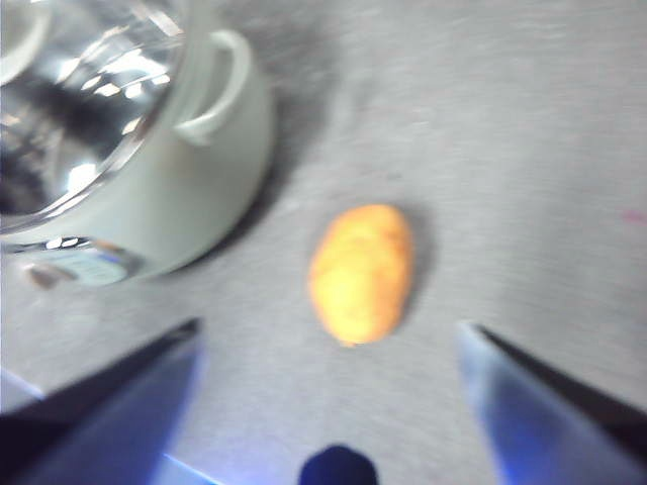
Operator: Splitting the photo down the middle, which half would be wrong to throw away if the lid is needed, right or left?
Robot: left
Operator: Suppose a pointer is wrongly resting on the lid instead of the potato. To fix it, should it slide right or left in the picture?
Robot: right
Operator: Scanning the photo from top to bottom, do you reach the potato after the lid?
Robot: yes
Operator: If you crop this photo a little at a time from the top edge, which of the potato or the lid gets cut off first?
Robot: the lid
